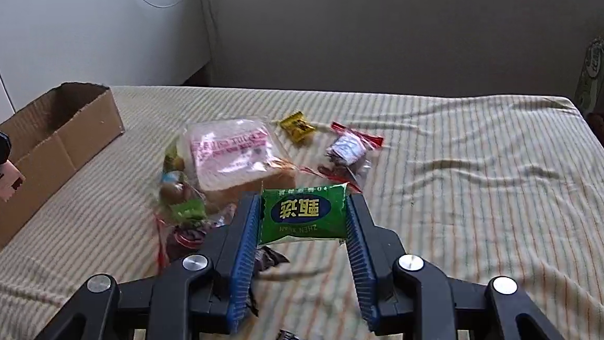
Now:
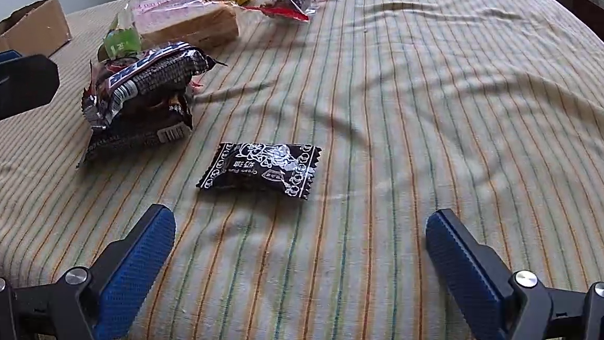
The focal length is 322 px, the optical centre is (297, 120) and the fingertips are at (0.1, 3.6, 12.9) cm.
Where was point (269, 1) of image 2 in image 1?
[326, 164]
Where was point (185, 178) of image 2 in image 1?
out of view
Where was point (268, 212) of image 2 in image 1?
out of view
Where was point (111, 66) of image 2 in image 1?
[181, 238]
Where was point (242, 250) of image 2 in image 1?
out of view
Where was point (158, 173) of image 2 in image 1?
out of view
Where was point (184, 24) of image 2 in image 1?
[246, 185]
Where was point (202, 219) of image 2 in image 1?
out of view
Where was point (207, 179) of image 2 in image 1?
out of view
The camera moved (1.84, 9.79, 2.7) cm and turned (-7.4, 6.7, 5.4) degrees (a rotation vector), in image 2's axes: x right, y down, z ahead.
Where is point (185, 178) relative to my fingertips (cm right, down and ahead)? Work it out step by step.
Same point in image 1: out of view, so can't triangulate
Estimated depth ≈ 14.4 cm
Right of the camera ≈ -5.3 cm
Down from the camera ≈ 2.7 cm
Offset = (right, down, depth) − fingertips = (-5.3, 2.7, 14.4) − (0.1, 3.6, 12.9) = (-5.4, -0.9, 1.5) cm
Between the fingers? no
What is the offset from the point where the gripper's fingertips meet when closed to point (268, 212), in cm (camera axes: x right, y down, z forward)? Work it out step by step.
Same point in image 1: out of view, so can't triangulate
Estimated depth ≈ 12.5 cm
Right of the camera = (x − centre x) × depth / focal length = (268 − 297) × 12.5 / 322 = -1.1 cm
Down from the camera = (y − centre y) × depth / focal length = (212 − 120) × 12.5 / 322 = 3.6 cm
Offset = (right, down, depth) − fingertips = (-1.1, 3.6, 12.5) − (0.1, 3.6, 12.9) = (-1.2, 0.0, -0.4) cm
Between the fingers? yes
